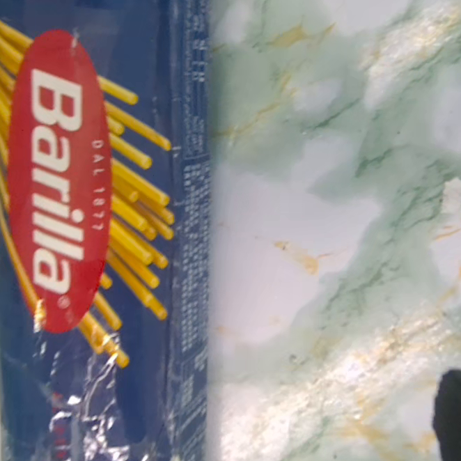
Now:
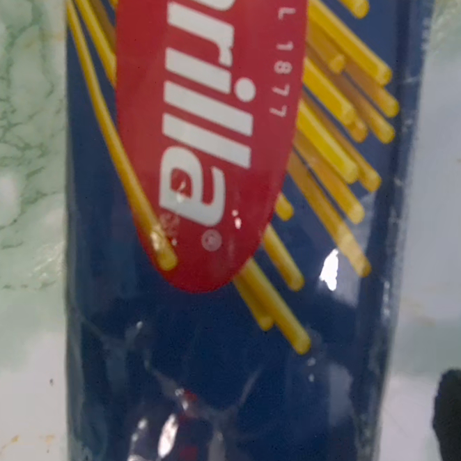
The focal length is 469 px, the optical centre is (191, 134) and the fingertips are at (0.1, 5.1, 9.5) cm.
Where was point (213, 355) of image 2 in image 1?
[69, 370]
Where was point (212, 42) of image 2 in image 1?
[57, 189]
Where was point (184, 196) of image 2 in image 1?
[47, 277]
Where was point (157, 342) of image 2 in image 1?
[37, 363]
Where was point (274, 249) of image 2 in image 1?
[101, 306]
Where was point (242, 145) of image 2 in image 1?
[78, 247]
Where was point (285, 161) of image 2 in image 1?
[104, 254]
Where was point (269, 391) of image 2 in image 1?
[105, 391]
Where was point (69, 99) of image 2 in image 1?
out of view
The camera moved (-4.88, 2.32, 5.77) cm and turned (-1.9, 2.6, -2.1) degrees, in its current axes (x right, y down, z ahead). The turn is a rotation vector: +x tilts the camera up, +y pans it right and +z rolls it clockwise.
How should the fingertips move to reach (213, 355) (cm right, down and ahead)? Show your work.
Match in image 1: (69, 370)
Lens distortion: small
Without the rotation = (69, 370) rotated by (1.9, -2.6, 2.1) degrees = (40, 349)
Parallax in x = 40 - 213 = -173 px
Pixels from centre = 40 - 191 = -151 px
Depth = (focal length * move right - pixels from centre * move ahead) / parallax = (469 * (-4.88) - (-151) * 5.77) / (-173) = (-2288.72 - (-871.27)) / (-173) = -1417.45 / (-173) = 8.2 cm
Right of the camera ~ 0.4 cm
Down from the camera ~ 3.6 cm
Offset = (right, down, depth) - fingertips = (0.4, 3.6, 8.2) - (0.1, 5.1, 9.5) = (0.3, -1.5, -1.3) cm
Between the fingers? no
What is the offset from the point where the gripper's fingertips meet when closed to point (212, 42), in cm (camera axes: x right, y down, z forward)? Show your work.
Match in image 1: (57, 189)
Lens distortion: small
Without the rotation = (57, 189) rotated by (1.9, -2.6, 2.1) degrees = (32, 169)
Parallax in x = 32 - 212 = -180 px
Pixels from centre = 32 - 191 = -159 px
Depth = (focal length * move right - pixels from centre * move ahead) / parallax = (469 * (-4.88) - (-159) * 5.77) / (-180) = (-2288.72 - (-917.43)) / (-180) = -1371.29 / (-180) = 7.6 cm
Right of the camera = (x - centre x) * depth / focal length = (212 - 191) * 7.6 / 469 = 0.3 cm
Down from the camera = (y - centre y) * depth / focal length = (42 - 134) * 7.6 / 469 = -1.5 cm
Offset = (right, down, depth) - fingertips = (0.3, -1.5, 7.6) - (0.1, 5.1, 9.5) = (0.2, -6.6, -1.9) cm
Between the fingers? no
